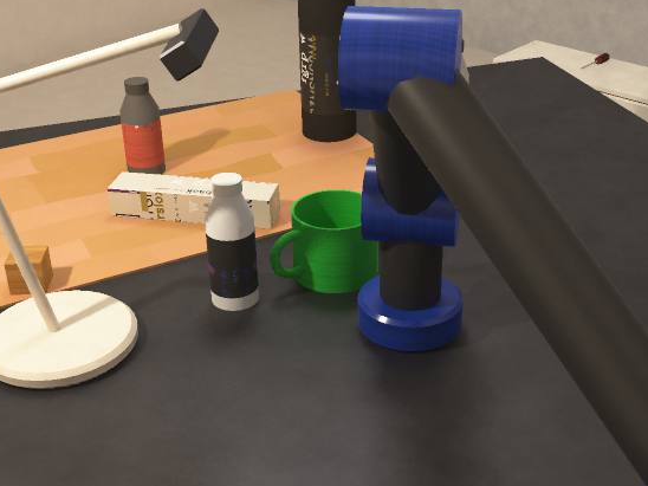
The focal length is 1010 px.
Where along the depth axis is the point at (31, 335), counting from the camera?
approx. 966 millimetres
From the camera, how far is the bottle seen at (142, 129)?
approx. 1265 millimetres
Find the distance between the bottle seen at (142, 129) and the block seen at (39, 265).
approx. 284 millimetres
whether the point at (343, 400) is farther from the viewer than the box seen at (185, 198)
no
